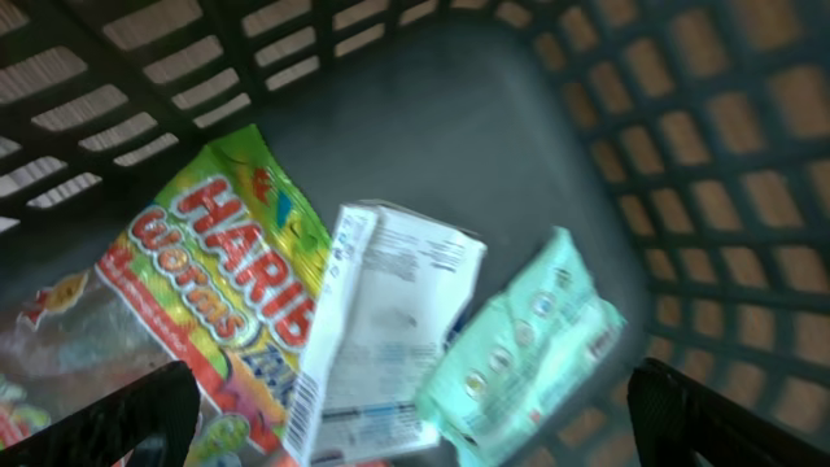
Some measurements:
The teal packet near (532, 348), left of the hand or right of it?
Right, I think.

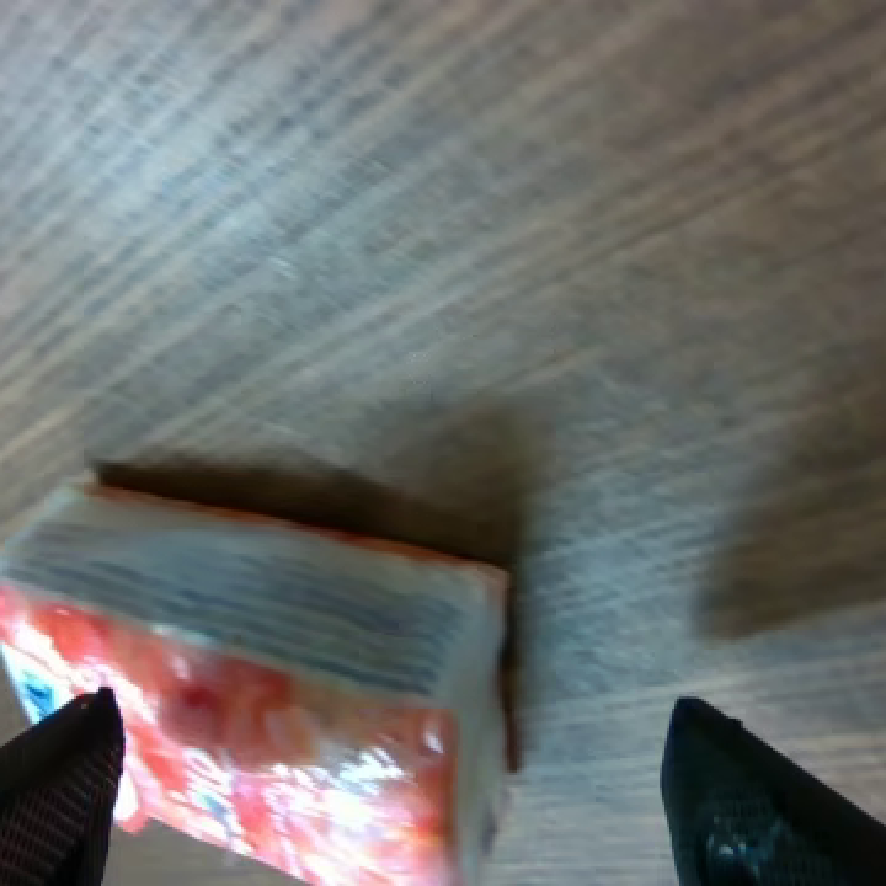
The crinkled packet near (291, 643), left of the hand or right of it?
Left, I think.

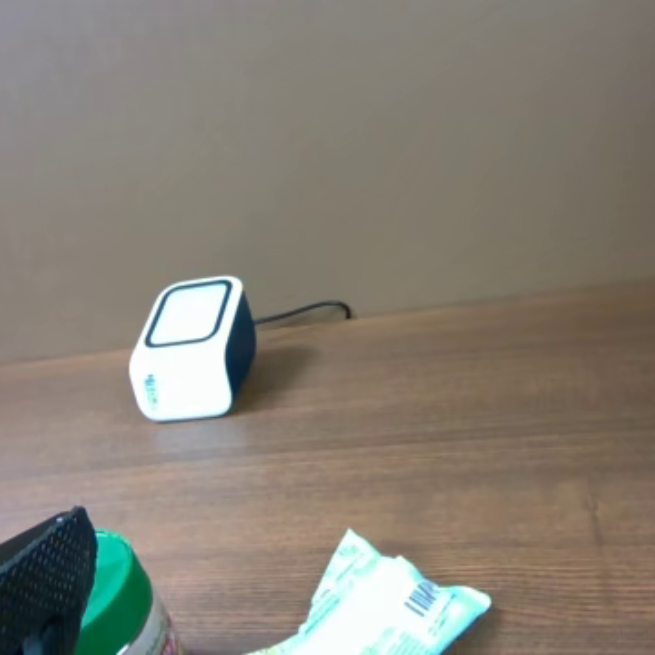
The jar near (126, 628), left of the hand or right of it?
Left, I think.

